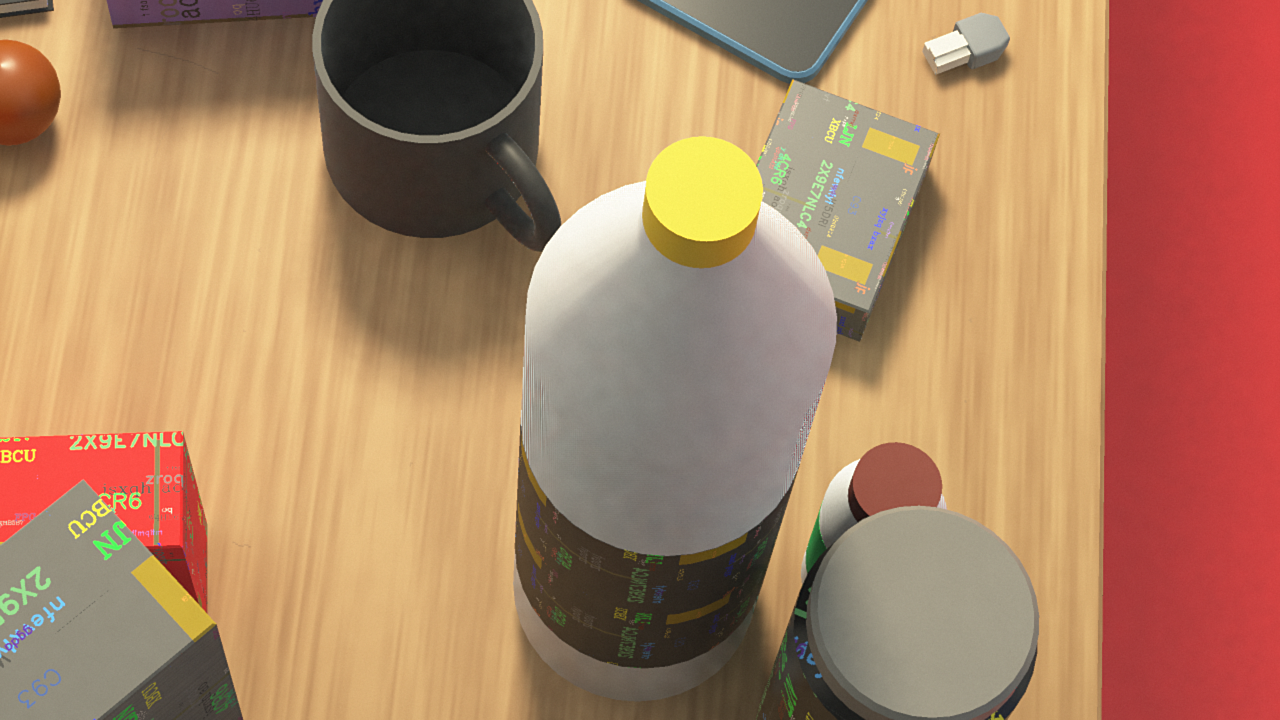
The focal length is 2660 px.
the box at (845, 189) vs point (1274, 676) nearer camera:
box at (845, 189)
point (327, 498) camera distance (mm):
967
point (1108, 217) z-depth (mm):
1731
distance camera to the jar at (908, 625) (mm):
804
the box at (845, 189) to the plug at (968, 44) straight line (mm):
93
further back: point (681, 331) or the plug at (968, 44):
plug at (968, 44)
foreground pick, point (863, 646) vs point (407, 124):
point (863, 646)
